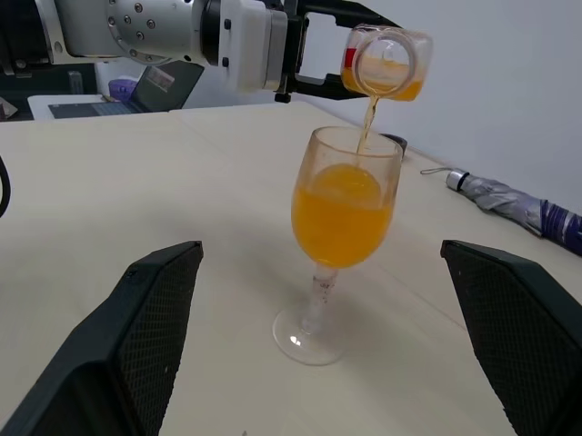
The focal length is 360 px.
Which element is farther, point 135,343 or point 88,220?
point 88,220

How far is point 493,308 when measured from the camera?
0.079 metres

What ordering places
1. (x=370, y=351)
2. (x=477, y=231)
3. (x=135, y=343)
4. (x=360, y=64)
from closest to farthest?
(x=135, y=343) → (x=360, y=64) → (x=370, y=351) → (x=477, y=231)

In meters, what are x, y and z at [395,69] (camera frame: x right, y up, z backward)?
(0.069, 0.093, -0.225)

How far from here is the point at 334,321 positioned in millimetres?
321

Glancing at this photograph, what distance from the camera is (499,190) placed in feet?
1.837

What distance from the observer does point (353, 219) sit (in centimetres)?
22.3

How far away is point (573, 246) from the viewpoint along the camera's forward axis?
0.489 m

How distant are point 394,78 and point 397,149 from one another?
4.5 cm

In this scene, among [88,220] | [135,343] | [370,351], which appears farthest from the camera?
[88,220]

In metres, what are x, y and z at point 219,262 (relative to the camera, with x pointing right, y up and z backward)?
(-0.068, -0.046, -0.366)

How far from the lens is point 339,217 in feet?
0.734

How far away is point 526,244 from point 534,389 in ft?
1.712

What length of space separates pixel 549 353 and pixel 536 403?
0.43 inches

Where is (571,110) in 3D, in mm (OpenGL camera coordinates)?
(449, 168, -557)

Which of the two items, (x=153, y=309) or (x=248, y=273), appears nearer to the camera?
(x=153, y=309)

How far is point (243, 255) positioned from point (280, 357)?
0.421 ft

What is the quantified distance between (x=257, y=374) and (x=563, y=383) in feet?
0.765

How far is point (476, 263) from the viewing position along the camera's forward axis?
86 millimetres

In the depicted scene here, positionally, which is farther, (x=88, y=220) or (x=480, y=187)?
(x=480, y=187)

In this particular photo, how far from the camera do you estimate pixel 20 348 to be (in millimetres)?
256

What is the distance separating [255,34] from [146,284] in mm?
178

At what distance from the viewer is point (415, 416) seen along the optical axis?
0.254m
